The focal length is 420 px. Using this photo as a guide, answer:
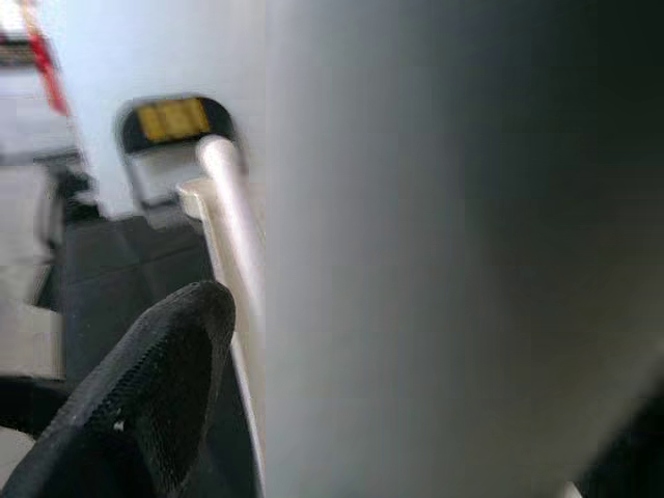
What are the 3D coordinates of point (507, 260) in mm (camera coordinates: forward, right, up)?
(99, 41, -3)

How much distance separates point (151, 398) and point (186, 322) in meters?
0.017

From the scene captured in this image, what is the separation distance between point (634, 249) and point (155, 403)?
94mm

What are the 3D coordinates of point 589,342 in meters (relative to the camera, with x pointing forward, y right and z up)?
(0.061, 0.037, -0.014)

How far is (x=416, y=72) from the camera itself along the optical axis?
5.06 inches

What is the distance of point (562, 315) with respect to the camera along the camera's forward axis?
62 mm

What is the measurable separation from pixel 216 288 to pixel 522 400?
63 mm

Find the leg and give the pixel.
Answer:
(446,249)

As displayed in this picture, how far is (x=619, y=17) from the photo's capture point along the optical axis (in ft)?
0.384

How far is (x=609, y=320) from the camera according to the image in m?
0.060

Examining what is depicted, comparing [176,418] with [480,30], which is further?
[480,30]

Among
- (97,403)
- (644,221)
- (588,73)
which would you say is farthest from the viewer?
(588,73)

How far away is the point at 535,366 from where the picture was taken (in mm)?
65

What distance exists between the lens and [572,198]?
0.302 ft

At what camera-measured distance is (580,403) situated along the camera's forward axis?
6.1 cm

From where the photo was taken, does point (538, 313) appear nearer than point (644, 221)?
Yes

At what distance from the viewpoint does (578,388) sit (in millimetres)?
61
